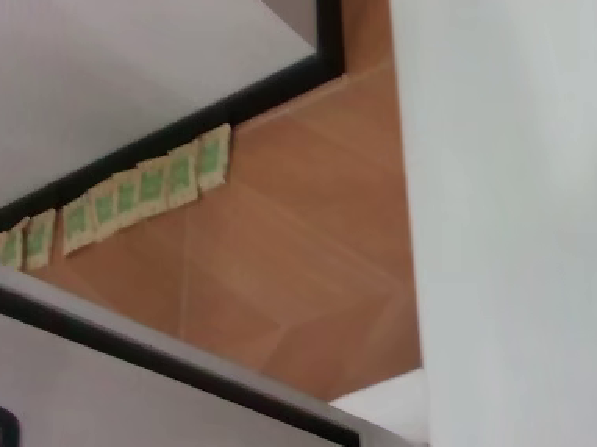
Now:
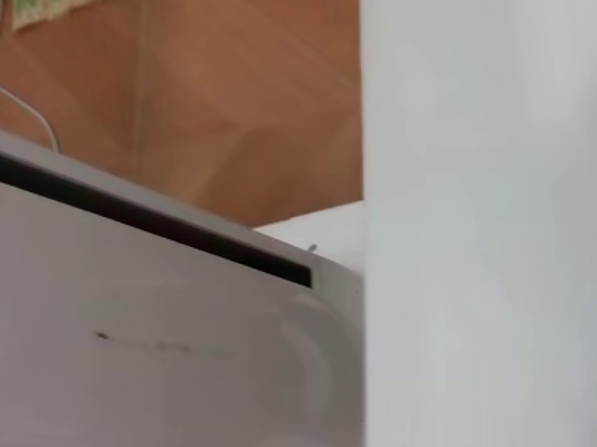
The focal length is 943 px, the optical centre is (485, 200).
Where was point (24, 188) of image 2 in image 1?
[99, 352]
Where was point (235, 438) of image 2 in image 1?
out of view
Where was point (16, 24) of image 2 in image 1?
[66, 249]
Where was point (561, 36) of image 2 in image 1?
[571, 134]
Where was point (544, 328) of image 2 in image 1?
[582, 379]
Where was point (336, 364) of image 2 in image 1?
out of view
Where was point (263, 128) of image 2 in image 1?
[303, 323]
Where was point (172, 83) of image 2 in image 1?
[216, 289]
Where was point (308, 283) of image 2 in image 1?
out of view
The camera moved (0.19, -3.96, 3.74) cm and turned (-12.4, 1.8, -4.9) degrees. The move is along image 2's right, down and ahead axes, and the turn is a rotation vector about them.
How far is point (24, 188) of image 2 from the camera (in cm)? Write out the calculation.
Match in image 1: (99, 352)
Lens distortion: small
Without the rotation = (99, 352) rotated by (12.4, -1.8, 4.9) degrees = (64, 113)
Disparity in y = 113 − 188 = -75 px
Pixels from centre = 113 − 200 = -87 px
Depth = (focal length × move down − pixels from centre × move ahead) ÷ disparity = (943 × (-3.96) − (-87) × 3.74) ÷ (-75) = (-3734.28 − (-325.38)) ÷ (-75) = -3408.9 ÷ (-75) = 45.5 cm
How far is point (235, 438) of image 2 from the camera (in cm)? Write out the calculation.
Match in image 1: out of view, so can't triangulate
Depth by eye ≈ 54.9 cm
